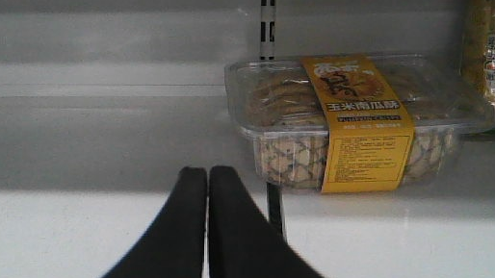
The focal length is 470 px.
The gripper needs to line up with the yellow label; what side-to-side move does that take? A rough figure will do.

14 cm to the right.

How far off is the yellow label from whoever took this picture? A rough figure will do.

Around 41 cm.

